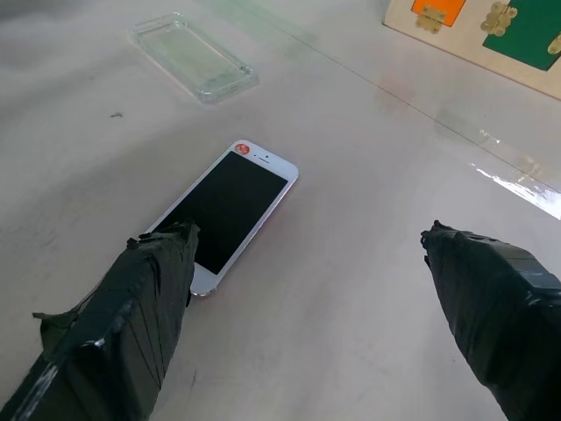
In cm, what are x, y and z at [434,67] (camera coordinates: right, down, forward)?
(16.7, -15.1, 36.1)

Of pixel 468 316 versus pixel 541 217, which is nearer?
pixel 468 316

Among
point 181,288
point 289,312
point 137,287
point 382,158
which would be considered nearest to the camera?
point 137,287

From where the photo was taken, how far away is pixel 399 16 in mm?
374

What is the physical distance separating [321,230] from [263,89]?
0.150m

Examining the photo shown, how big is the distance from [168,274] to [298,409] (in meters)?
0.130

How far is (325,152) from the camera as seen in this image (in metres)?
0.271

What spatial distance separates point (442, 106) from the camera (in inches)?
12.79

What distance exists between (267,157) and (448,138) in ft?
0.534

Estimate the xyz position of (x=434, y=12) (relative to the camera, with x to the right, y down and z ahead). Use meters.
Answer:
(0.165, -0.205, 0.355)

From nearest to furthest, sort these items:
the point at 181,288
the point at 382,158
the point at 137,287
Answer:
the point at 137,287
the point at 181,288
the point at 382,158

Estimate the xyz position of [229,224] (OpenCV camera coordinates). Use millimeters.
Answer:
(-30, 9, 222)

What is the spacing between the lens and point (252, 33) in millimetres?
357

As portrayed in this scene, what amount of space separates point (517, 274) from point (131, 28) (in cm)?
38.0

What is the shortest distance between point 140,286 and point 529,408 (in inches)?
2.98

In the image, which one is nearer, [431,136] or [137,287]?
[137,287]

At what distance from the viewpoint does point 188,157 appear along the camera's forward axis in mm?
255

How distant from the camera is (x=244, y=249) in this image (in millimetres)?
218

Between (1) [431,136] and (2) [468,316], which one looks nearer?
(2) [468,316]

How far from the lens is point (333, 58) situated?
13.83 inches

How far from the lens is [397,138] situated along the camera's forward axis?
29.2cm

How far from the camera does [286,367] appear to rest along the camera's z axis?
181mm
